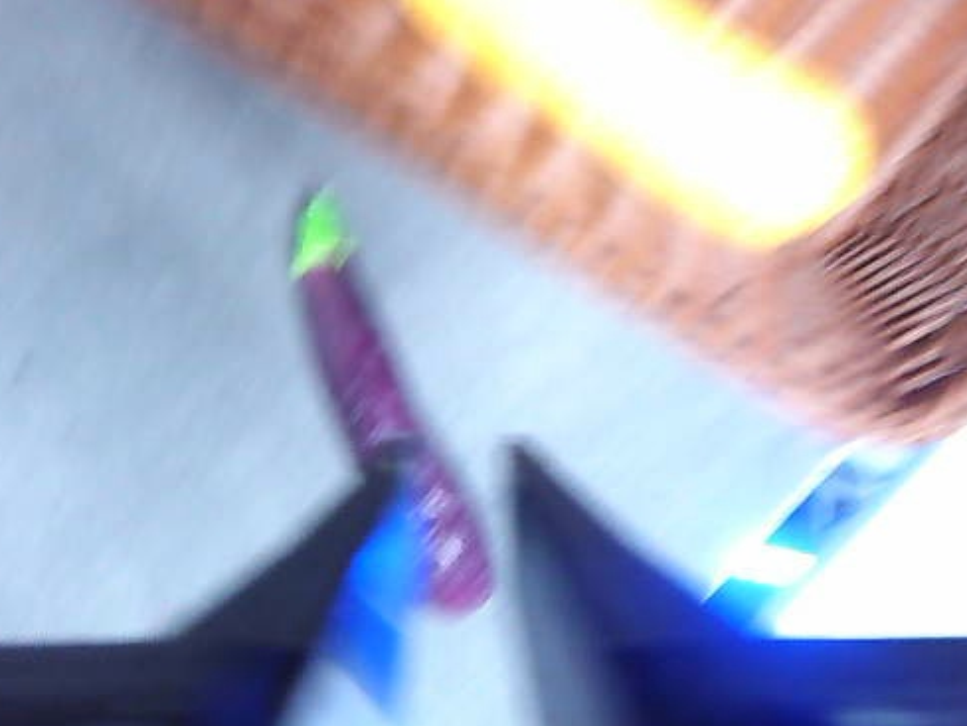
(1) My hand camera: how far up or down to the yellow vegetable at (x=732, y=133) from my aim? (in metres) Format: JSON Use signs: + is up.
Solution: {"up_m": 0.021}
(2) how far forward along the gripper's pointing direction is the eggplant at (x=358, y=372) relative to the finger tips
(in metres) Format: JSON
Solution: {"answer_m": 0.185}
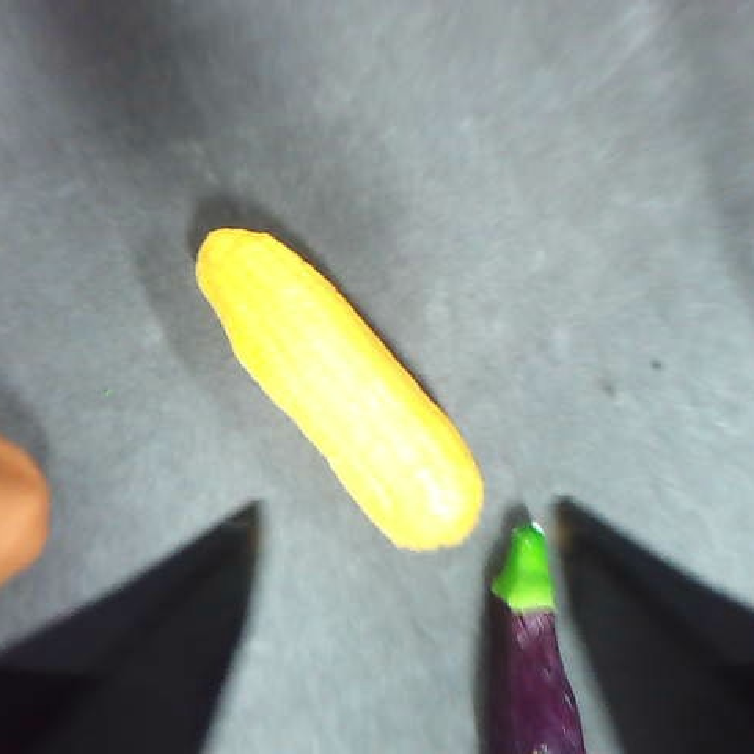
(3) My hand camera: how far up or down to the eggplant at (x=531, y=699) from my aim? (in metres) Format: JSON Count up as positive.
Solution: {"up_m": -0.128}
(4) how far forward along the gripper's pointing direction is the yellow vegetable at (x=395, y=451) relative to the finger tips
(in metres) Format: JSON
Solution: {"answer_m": 0.100}
